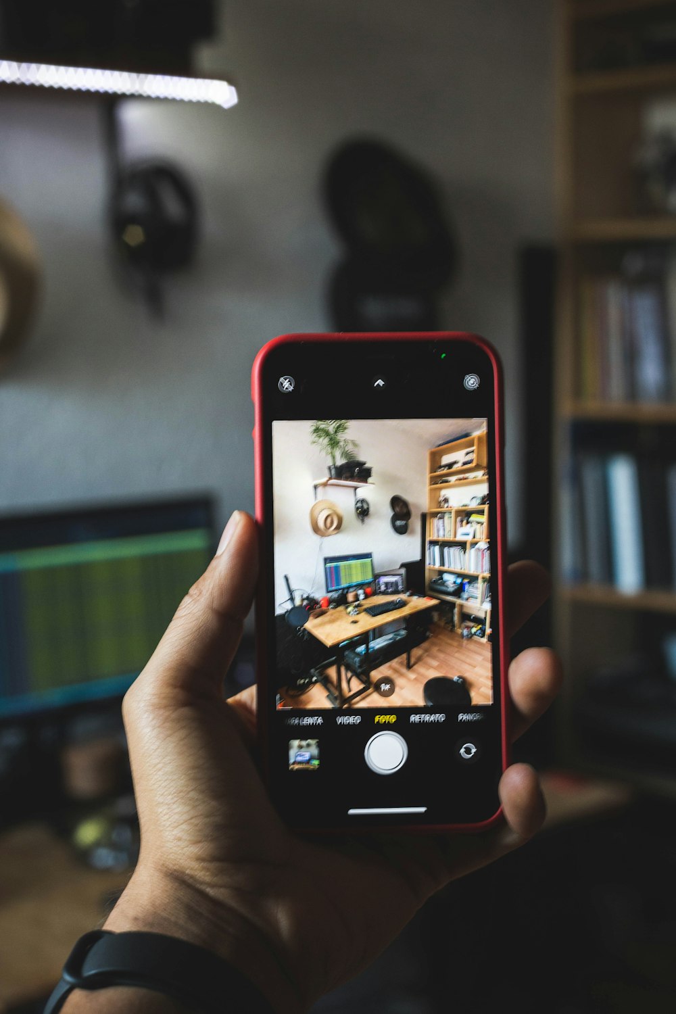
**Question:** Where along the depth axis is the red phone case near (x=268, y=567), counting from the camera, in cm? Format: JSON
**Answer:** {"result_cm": 36.6}

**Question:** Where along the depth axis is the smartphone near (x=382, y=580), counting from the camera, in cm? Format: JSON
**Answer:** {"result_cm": 35.8}

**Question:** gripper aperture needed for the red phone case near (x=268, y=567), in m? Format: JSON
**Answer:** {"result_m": 0.074}

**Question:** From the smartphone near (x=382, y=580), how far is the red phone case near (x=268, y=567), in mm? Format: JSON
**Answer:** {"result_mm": 35}

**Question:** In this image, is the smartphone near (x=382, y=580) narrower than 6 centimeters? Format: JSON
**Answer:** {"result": false}

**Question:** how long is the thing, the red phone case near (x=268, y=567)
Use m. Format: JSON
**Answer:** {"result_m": 0.150}

